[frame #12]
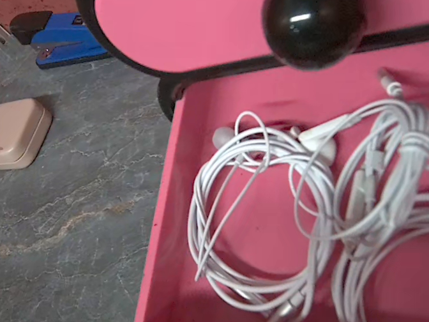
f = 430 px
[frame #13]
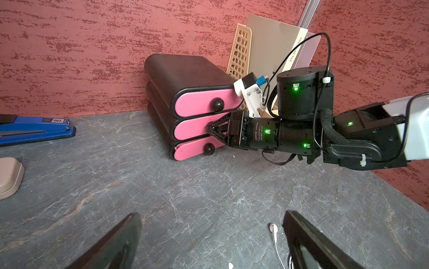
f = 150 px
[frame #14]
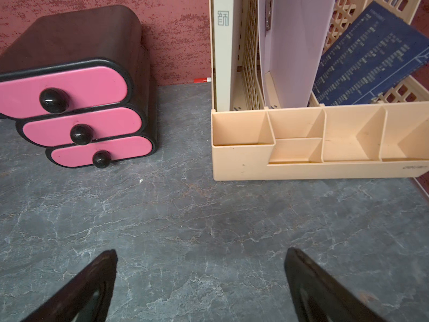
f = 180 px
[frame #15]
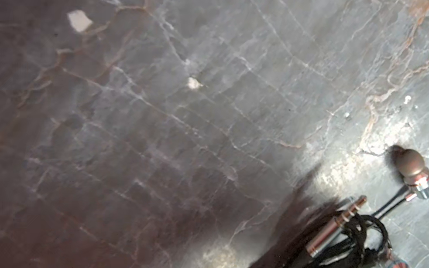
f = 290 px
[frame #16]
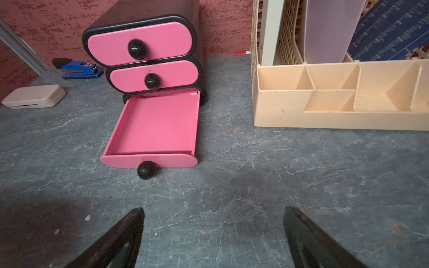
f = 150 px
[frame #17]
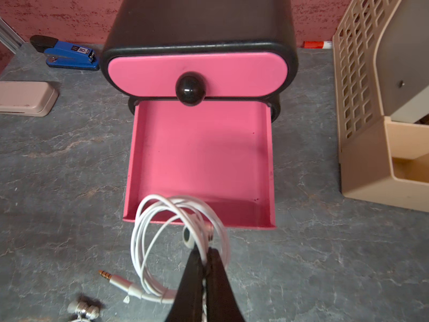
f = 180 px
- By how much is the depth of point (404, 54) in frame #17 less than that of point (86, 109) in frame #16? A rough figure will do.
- 0.21 metres
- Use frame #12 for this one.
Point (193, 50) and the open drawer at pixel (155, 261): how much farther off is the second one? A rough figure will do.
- 0.03 metres
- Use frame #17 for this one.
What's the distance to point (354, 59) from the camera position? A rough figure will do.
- 0.30 metres
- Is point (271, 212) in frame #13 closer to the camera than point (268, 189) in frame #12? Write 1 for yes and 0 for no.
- 0
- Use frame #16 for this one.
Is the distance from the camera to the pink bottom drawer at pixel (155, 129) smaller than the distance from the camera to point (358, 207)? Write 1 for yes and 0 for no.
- 0
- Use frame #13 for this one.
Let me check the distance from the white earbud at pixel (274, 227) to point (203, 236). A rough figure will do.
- 0.14 metres
